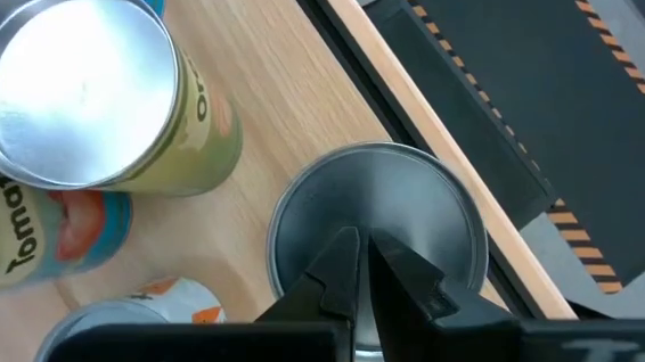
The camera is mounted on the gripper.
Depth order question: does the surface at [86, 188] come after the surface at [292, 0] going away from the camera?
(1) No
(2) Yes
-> (1) No
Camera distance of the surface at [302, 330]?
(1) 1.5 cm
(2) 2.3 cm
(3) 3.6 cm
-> (3) 3.6 cm
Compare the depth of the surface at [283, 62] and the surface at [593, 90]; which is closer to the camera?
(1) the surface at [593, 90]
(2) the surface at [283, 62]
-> (2) the surface at [283, 62]
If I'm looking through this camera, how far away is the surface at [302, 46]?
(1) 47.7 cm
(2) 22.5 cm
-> (2) 22.5 cm
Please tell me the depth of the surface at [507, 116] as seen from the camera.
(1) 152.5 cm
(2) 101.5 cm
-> (2) 101.5 cm
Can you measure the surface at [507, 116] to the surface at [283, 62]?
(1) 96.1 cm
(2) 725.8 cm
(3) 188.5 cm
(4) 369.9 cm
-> (1) 96.1 cm
